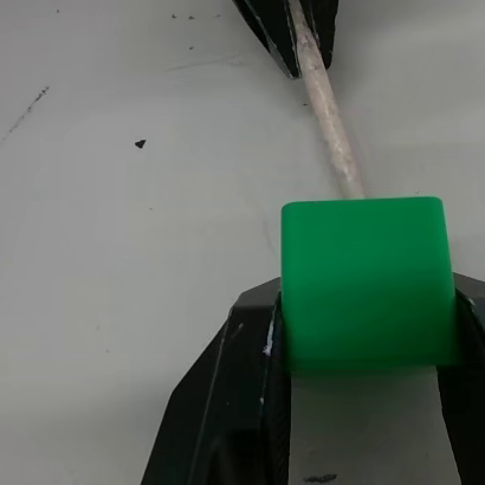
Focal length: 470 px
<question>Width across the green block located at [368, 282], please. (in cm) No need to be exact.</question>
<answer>3 cm.</answer>
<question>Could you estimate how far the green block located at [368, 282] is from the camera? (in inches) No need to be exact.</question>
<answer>3 in.</answer>
